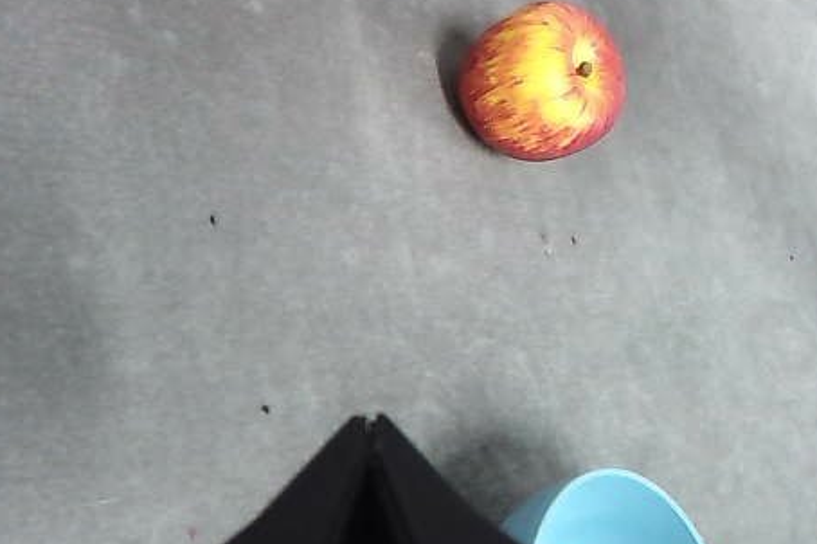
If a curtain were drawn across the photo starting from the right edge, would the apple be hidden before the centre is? Yes
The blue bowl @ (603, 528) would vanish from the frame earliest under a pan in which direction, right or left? Left
